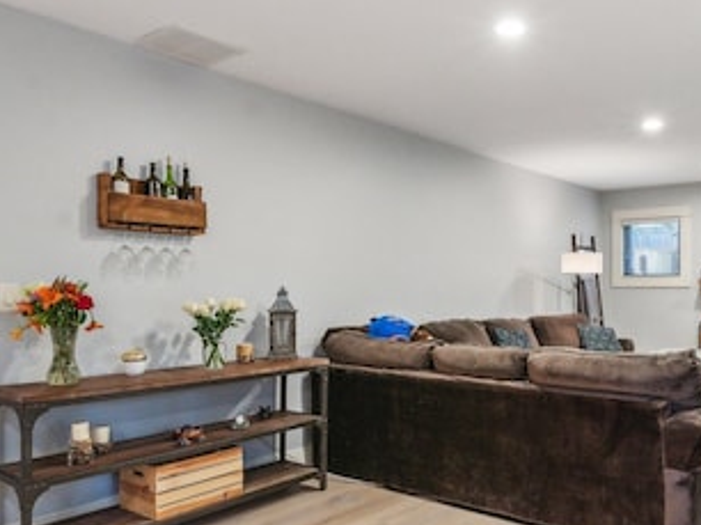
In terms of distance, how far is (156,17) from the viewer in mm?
3426

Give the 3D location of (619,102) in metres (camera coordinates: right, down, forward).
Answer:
(1.92, -1.14, 4.28)

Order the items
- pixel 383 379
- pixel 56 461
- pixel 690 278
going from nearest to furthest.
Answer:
pixel 56 461, pixel 383 379, pixel 690 278

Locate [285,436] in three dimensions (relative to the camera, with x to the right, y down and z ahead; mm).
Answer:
(-381, 1136, 4227)

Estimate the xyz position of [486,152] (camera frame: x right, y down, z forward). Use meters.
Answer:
(1.37, -1.07, 6.15)

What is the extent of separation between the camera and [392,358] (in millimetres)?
3996

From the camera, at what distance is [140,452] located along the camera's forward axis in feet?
10.8

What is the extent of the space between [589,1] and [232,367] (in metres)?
2.64

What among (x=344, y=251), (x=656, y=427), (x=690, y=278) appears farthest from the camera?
(x=690, y=278)

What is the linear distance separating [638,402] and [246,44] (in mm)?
2796

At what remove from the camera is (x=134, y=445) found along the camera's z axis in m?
3.48

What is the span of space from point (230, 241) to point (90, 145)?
0.93m

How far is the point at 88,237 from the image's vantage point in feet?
12.0

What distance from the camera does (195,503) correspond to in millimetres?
3450

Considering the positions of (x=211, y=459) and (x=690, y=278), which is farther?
(x=690, y=278)

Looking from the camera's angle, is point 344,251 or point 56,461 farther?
point 344,251

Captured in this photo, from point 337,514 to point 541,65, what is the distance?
2846 mm

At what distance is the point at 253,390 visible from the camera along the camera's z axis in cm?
422

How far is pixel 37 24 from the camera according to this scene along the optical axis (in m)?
3.54

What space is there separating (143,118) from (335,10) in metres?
1.35

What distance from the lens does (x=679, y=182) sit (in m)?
7.27

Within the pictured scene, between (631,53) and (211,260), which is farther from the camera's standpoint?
(211,260)

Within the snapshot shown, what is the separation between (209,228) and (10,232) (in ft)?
3.40
